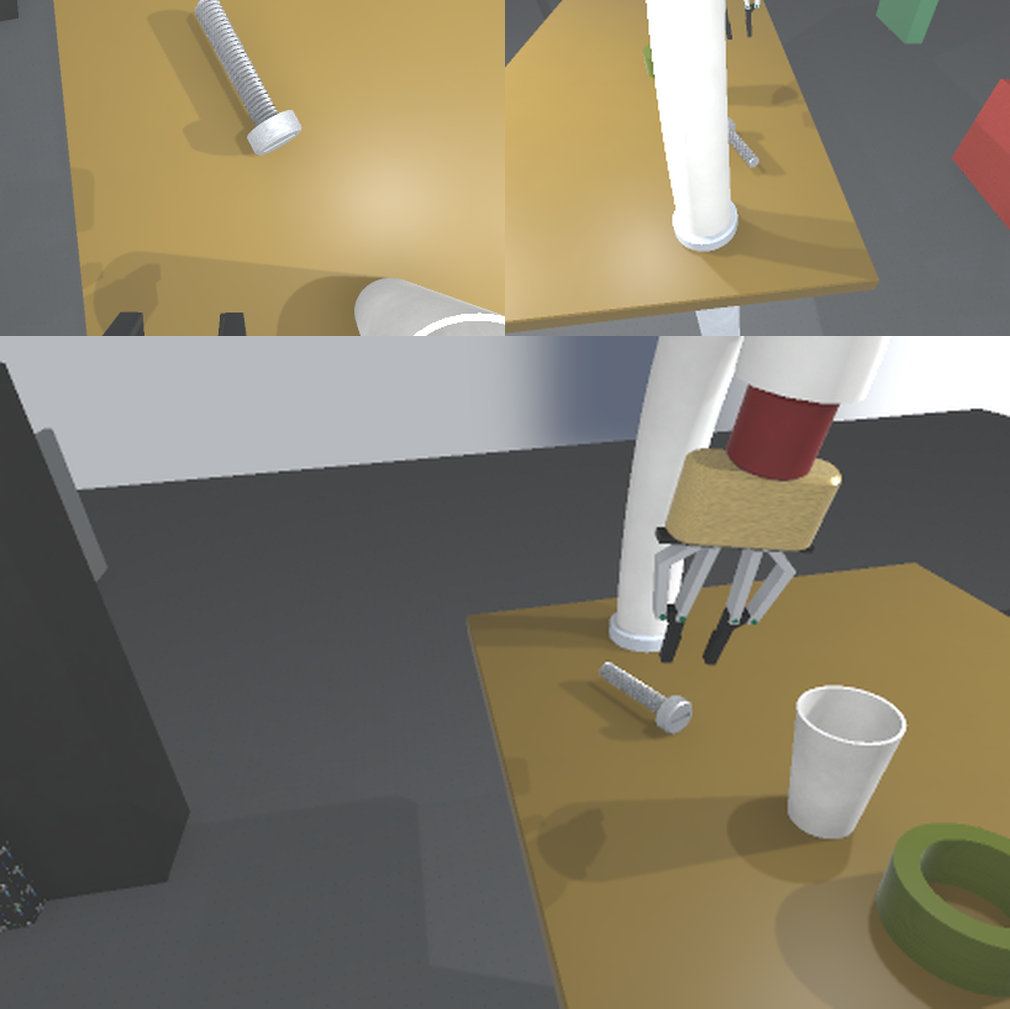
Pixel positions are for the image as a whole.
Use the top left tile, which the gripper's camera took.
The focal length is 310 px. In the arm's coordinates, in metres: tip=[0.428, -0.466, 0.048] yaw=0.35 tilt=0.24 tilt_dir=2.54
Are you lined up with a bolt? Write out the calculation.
Bolt: pixel (246, 81)
Spot straight below the gripper: (237, 255)
Error right in the image ≈ 0.009 m
Error up in the image ≈ 0.130 m
Image right, in the arm's axes = (cos(yaw), sin(yaw)) = (cos(0.35), sin(0.35)) = (0.939, 0.343)
Image up, in the arm's axes = (-sin(yaw), cos(yaw)) = (-0.343, 0.939)
Move = error right * image right + error up * image up = 0.009 * (0.939, 0.343) + 0.130 * (-0.343, 0.939) = (-0.036, 0.125) m
Goal = tip + move = (0.428, -0.466) + (-0.036, 0.125) = (0.392, -0.341) m
Distance to move = sqrt((-0.036)^2 + 0.125^2) = 0.130 m
Lined up (within 0.02 m)? 0.130 >= 0.02, so no
